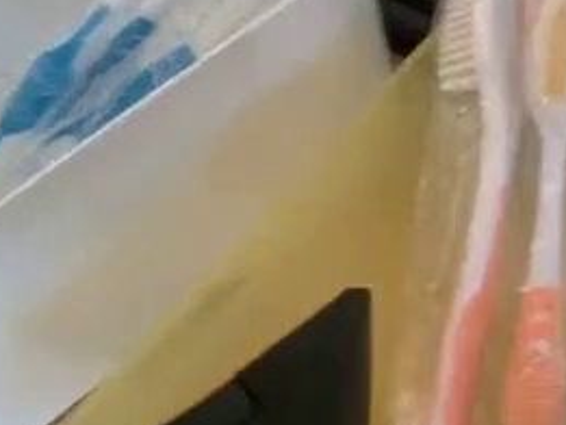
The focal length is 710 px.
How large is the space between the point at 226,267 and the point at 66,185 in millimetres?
47

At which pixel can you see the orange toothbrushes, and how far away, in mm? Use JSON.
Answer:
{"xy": [532, 228], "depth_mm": 139}

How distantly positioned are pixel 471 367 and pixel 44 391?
134mm

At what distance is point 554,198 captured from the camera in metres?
0.137

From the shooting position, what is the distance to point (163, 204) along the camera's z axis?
0.195m

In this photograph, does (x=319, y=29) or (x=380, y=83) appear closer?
(x=319, y=29)

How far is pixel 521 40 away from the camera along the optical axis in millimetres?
144

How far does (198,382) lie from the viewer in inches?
6.35

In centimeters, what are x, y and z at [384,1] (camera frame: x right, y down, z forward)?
(3.7, -7.6, 25.0)

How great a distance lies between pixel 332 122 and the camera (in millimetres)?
205

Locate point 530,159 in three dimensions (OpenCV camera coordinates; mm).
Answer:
(52, -11, 141)

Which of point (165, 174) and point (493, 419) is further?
point (165, 174)

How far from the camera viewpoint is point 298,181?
0.702 feet

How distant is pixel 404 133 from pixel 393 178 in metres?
0.012

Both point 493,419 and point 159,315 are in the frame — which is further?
point 159,315

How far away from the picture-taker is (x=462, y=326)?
0.141 m

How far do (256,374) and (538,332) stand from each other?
0.254 feet

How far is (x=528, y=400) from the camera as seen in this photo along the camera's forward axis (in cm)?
13.1
